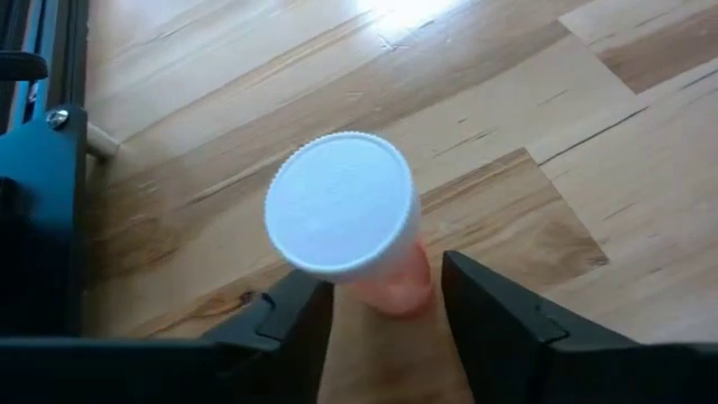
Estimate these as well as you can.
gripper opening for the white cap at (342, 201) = 2.5 cm
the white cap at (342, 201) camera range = 6.0 cm
